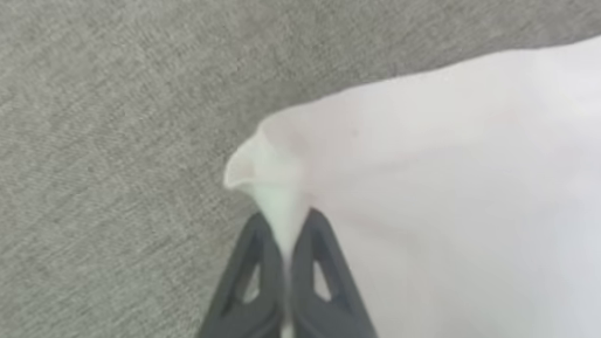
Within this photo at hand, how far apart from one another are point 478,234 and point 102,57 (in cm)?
10.3

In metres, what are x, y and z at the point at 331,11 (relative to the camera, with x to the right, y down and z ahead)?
(0.008, -0.039, 0.143)

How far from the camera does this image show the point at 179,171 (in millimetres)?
142

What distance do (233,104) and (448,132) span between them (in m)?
0.052

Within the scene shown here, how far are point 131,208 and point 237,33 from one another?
0.051m

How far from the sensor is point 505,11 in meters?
0.138

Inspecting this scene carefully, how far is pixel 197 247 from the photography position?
13.9 cm

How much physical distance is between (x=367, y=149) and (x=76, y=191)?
7.3cm

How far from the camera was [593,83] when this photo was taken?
0.438ft

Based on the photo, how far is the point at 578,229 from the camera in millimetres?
130

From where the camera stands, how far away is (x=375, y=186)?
0.445ft

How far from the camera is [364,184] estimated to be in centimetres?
13.6

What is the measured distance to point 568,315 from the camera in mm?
128

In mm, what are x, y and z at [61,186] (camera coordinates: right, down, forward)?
(-60, 4, 145)

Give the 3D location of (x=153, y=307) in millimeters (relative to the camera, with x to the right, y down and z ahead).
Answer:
(-35, 33, 138)

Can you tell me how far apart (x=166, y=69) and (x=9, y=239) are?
0.191 ft

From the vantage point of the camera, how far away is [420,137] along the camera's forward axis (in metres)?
0.136

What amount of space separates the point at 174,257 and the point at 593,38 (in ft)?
0.369
